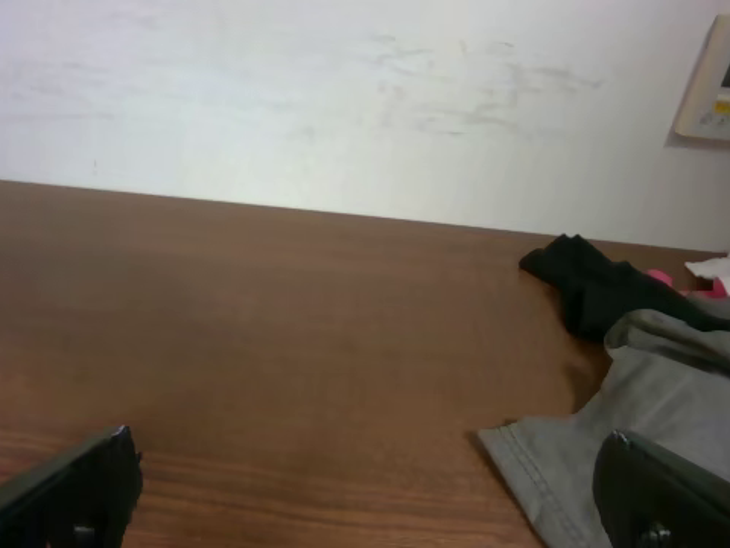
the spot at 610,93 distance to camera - 54 cm
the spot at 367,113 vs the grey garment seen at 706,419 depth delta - 27 cm
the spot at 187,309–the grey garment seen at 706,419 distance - 38 cm
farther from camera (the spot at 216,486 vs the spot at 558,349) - the spot at 558,349
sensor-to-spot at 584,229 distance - 63 cm
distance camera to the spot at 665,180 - 59 cm
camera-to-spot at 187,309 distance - 42 cm
